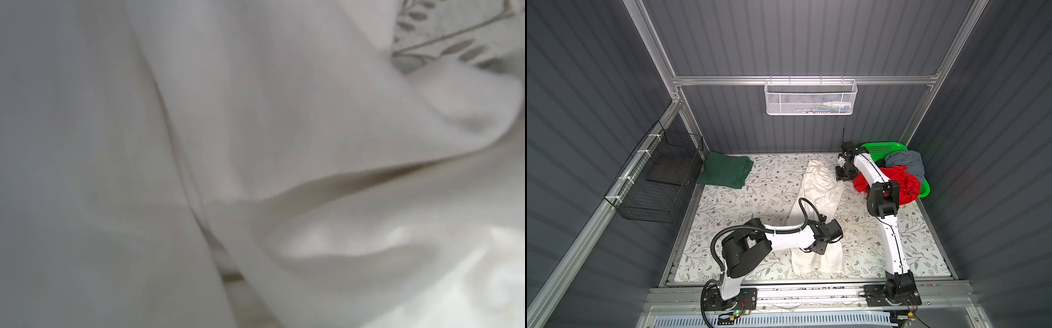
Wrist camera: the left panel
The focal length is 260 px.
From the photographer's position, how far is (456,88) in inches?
3.53

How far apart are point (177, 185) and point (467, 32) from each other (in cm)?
10.3

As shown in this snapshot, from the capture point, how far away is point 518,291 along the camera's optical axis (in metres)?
0.089

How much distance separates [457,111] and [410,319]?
6.8cm

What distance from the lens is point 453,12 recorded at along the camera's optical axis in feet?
0.290

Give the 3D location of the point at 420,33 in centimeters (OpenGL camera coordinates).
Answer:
(4.9, 3.8, -8.9)

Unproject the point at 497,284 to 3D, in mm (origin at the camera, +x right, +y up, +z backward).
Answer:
(76, -37, -89)

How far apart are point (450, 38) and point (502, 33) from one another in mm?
15

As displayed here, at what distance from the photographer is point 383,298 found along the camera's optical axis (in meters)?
0.092

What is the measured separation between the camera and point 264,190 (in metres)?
0.092

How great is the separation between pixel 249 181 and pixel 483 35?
0.275 feet

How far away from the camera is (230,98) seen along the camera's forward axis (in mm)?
90

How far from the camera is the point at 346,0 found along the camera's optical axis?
8.8 cm

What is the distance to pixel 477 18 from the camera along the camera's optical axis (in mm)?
89

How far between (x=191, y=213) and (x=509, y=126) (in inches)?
4.21

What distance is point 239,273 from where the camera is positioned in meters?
0.093

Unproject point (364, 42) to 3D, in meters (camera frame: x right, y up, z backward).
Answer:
(0.032, 0.035, -0.088)

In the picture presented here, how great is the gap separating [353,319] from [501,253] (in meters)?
0.051
